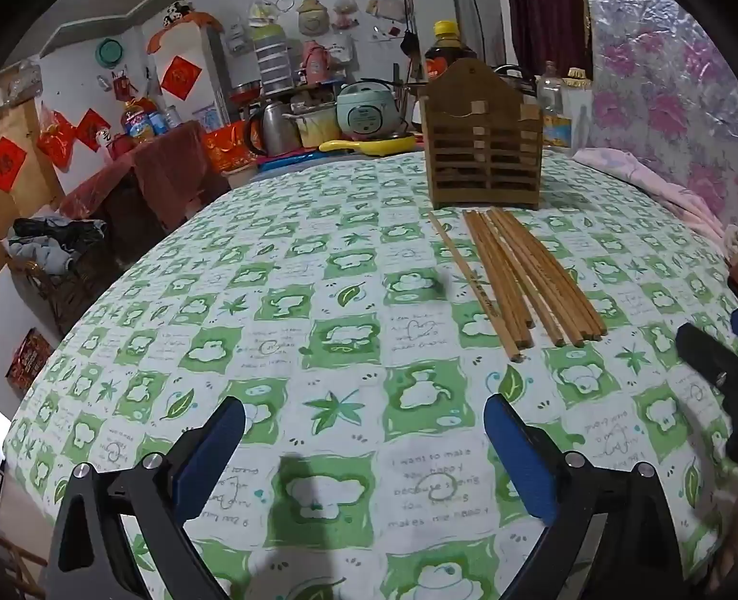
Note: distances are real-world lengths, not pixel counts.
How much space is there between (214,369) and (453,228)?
0.825 ft

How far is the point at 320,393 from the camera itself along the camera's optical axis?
14.7cm

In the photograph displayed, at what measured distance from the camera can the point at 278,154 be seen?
0.999 metres

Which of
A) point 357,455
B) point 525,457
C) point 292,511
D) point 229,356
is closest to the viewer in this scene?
point 525,457

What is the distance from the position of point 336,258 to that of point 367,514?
21.1 centimetres

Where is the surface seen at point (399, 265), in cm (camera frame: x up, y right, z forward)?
(2.8, 2.5, 24.1)

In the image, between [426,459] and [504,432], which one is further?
[426,459]

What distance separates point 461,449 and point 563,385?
0.069 meters

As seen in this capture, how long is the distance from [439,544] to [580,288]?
206mm

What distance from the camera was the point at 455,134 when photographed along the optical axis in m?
0.286

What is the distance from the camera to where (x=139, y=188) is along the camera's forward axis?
1191mm

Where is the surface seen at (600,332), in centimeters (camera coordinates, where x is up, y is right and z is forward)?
(-1.9, 15.4, 15.0)

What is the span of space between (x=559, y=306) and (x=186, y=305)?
0.305 m

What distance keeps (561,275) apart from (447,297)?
0.103m

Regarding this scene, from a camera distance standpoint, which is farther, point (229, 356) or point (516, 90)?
point (516, 90)

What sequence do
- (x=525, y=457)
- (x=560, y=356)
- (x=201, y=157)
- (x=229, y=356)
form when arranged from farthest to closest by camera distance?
(x=201, y=157) → (x=229, y=356) → (x=560, y=356) → (x=525, y=457)

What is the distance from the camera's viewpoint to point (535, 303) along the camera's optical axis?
0.181 metres

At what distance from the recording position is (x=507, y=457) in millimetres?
84

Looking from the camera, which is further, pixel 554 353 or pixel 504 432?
pixel 554 353

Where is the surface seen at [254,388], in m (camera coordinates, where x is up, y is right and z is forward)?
(-0.049, -0.065, 0.153)

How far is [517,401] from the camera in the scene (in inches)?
5.03

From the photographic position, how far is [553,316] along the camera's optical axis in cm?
17.2

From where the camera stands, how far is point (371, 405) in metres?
0.138
